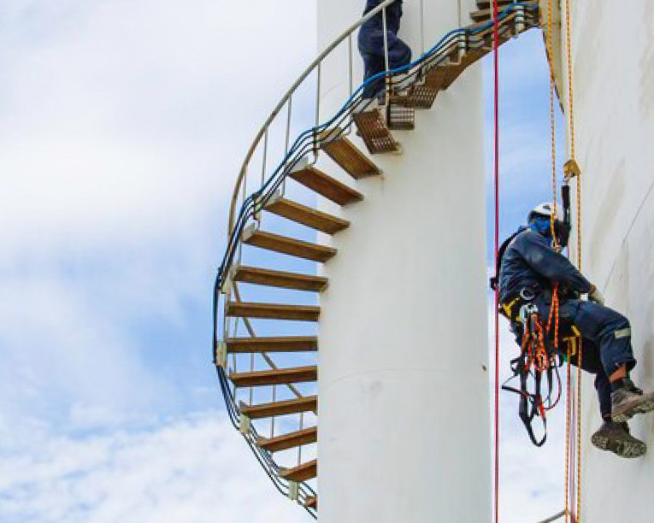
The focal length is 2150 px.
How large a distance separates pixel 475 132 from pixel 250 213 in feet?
8.79

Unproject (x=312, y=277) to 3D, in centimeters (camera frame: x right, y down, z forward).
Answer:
(-16, 17, 2328)

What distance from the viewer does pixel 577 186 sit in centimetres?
1544

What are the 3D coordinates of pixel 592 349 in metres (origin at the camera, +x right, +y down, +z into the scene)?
(1.63, 0.54, 13.25)

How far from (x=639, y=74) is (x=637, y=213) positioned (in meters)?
0.90

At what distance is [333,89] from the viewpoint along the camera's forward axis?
23604 millimetres

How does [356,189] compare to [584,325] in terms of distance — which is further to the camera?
[356,189]

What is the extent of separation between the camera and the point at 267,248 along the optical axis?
2350cm

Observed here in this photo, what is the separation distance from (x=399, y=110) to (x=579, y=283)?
32.8ft

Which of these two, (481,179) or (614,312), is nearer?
(614,312)

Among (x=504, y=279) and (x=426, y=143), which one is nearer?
(x=504, y=279)

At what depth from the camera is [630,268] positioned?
1320 centimetres

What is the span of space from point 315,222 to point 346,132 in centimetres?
104

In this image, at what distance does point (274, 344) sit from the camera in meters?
23.8

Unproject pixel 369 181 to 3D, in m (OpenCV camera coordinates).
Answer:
(0.46, -0.87, 23.37)

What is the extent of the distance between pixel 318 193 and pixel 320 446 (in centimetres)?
274

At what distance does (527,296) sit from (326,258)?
9.98m

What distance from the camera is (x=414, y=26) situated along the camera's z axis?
2371 centimetres

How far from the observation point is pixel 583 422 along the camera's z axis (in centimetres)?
1507

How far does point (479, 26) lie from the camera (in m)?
23.4

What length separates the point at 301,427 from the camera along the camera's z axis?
80.8ft
